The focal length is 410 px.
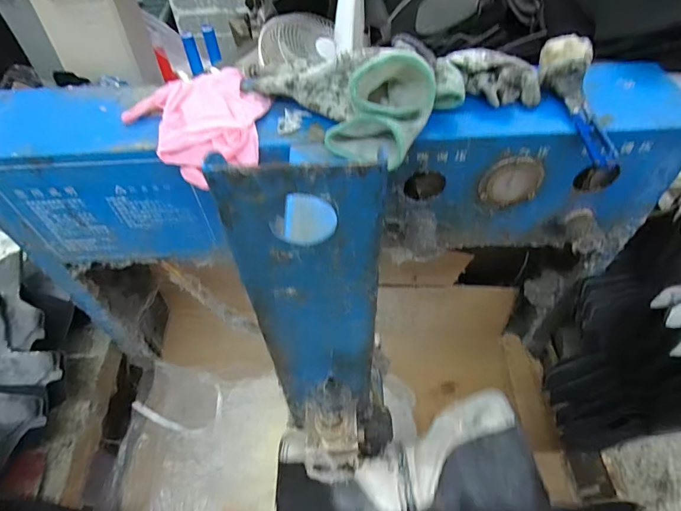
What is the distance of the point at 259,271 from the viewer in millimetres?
172

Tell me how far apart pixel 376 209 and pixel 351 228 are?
0.50 inches

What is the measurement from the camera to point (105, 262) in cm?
47.1

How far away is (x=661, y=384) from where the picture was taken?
0.453m

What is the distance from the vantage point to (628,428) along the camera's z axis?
0.481 meters

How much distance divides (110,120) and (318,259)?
0.330 metres

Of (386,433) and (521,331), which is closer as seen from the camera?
(386,433)

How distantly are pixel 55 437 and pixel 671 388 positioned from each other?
745 mm

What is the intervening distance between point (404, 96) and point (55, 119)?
327 mm

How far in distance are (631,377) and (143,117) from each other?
1.927 feet

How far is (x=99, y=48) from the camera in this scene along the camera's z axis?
845mm

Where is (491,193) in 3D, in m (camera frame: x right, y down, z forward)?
(0.146, -0.060, 0.401)

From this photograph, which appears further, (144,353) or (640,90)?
(144,353)

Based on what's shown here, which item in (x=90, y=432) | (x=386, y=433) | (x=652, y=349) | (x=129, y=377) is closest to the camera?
(x=386, y=433)

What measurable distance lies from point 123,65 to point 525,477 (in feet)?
3.283

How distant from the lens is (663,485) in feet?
1.694

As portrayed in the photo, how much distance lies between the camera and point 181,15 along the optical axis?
221.3 cm

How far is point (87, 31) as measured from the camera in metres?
0.820

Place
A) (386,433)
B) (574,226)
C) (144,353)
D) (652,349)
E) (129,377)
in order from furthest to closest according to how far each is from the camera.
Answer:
(129,377) > (144,353) > (652,349) > (574,226) > (386,433)

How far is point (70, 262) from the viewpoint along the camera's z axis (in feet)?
1.526

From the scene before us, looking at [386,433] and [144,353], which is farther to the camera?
[144,353]

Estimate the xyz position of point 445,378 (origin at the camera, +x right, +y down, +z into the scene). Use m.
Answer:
(0.175, 0.205, 0.693)

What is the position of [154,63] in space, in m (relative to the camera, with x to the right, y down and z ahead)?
(-0.423, -0.437, 0.943)
